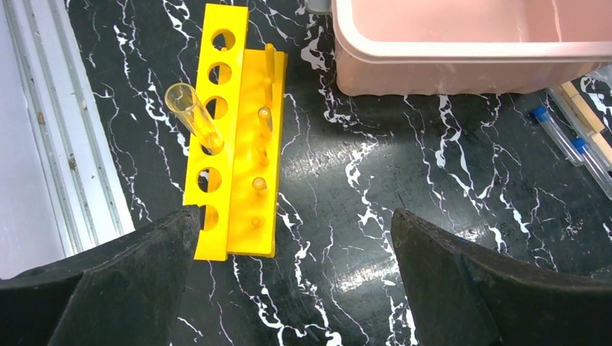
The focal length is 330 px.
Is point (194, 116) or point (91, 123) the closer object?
point (194, 116)

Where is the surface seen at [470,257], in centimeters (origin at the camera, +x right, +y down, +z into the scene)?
(4.3, 2.2, 8.6)

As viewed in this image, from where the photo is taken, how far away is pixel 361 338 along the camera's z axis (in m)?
0.350

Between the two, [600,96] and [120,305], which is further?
[600,96]

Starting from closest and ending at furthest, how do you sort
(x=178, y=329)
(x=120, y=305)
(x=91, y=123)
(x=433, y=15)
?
(x=120, y=305)
(x=178, y=329)
(x=91, y=123)
(x=433, y=15)

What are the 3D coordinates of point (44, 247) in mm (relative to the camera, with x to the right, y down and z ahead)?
(-287, 82, 346)

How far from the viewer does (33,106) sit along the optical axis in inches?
15.37

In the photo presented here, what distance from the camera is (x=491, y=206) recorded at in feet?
1.248

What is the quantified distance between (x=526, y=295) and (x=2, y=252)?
1.341 feet

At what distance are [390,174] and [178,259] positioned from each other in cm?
29.6

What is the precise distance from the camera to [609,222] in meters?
0.387

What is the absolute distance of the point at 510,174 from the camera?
388mm

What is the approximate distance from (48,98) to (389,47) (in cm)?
40.0

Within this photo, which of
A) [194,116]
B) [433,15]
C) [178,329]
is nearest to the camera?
[194,116]

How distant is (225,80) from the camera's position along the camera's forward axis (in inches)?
12.03

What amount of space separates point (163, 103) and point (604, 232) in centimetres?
53.7

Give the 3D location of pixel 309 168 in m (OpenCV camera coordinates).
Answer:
(0.003, -0.005, 0.372)

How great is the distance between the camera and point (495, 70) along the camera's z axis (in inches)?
11.47

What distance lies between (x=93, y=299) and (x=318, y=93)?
34.3 cm

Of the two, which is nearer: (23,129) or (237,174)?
(237,174)

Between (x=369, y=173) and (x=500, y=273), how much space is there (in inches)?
12.01

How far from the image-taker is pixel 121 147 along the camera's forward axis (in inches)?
14.24

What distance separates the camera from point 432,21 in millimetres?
408
